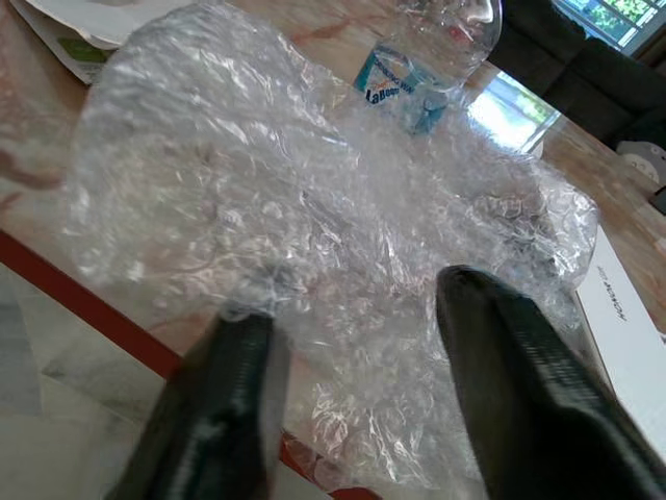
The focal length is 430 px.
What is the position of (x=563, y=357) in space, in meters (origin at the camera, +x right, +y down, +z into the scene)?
(0.034, 0.015, 0.063)

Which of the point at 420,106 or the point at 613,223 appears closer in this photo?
the point at 420,106

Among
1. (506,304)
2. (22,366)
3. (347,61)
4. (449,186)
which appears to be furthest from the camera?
(22,366)

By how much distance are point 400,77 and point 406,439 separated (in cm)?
17.5

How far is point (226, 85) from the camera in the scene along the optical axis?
11.4 cm

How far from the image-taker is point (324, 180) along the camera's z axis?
0.126 m

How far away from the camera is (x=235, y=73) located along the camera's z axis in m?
0.118

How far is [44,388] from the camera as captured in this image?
2.696ft

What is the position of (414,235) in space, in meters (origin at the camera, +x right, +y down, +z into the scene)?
(0.025, -0.006, 0.136)

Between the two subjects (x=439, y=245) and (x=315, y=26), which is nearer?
(x=439, y=245)

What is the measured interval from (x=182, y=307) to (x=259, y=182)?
36 millimetres

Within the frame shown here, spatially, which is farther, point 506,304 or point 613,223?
point 613,223

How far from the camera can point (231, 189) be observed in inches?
4.13

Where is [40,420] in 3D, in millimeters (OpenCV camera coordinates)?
(-554, 308, 798)

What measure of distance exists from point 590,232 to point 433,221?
0.083m

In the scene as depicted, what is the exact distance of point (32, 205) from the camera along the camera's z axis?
0.425 feet

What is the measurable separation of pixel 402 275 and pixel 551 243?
0.075 m

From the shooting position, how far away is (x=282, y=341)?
8.0 cm

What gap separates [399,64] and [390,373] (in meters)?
0.166

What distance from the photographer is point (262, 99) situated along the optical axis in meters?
0.121

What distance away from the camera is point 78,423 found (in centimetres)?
81.8

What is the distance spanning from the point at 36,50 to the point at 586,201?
0.835ft

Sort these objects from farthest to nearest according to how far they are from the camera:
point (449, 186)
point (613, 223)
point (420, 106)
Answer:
point (613, 223) → point (420, 106) → point (449, 186)
